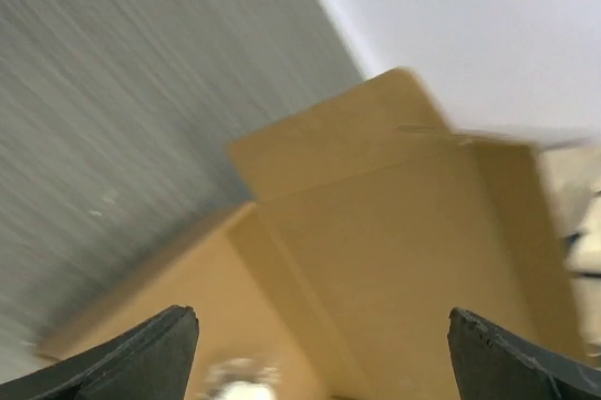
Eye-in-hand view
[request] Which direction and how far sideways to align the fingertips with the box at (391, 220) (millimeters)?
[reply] 47 right
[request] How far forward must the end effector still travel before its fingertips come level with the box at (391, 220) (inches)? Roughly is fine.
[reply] 6
